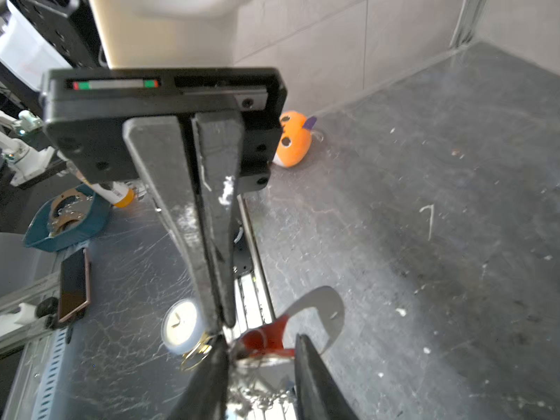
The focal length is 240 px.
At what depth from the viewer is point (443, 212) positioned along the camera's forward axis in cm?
44.3

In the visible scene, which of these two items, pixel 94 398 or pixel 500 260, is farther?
pixel 94 398

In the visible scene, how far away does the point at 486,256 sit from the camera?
392mm

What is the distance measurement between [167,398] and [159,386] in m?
0.026

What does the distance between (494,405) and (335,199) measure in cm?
34.8

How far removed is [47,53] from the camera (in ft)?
0.597

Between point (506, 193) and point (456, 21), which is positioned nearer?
point (506, 193)

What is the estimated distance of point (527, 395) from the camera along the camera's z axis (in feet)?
1.006

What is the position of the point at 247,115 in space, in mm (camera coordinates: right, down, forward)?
(-17, -46, 121)

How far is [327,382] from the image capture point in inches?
2.68

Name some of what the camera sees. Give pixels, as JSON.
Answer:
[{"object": "keyring", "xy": [183, 327]}]

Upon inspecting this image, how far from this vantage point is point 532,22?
0.572 meters

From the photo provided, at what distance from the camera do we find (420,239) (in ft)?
1.405

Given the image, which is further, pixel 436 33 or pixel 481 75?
pixel 436 33

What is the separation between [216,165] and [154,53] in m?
0.047

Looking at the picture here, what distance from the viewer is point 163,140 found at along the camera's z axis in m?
0.083

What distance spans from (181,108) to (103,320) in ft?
1.957

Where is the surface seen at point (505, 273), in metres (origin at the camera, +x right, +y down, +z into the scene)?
(0.331, 0.087, 0.376)
